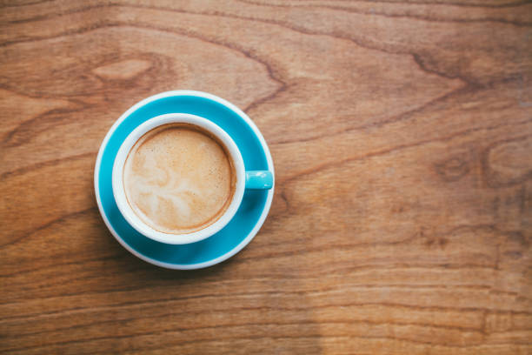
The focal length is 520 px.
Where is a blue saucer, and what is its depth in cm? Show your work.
Position in the image: (245, 210)
Edges: (186, 268), (189, 92)
Apparent size = sqrt((189 - 186)^2 + (268 - 92)^2) = 176 px
True size: about 13.8 cm
Distance = focal length * true size / apparent size = 520 * 13.8 / 176 = 40.8 cm
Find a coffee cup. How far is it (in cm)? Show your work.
Position in the image: (182, 177)
Edges: (112, 177), (272, 179)
Apparent size = sqrt((272 - 112)^2 + (179 - 177)^2) = 160 px
True size: about 12.4 cm
Distance = focal length * true size / apparent size = 520 * 12.4 / 160 = 40.3 cm
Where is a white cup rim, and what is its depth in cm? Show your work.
Position in the image: (129, 210)
Edges: (116, 199), (241, 157)
Apparent size = sqrt((241 - 116)^2 + (199 - 157)^2) = 132 px
True size: about 9.7 cm
Distance = focal length * true size / apparent size = 520 * 9.7 / 132 = 38.2 cm
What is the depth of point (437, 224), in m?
0.446
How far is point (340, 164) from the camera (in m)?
0.437
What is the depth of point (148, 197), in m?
0.404
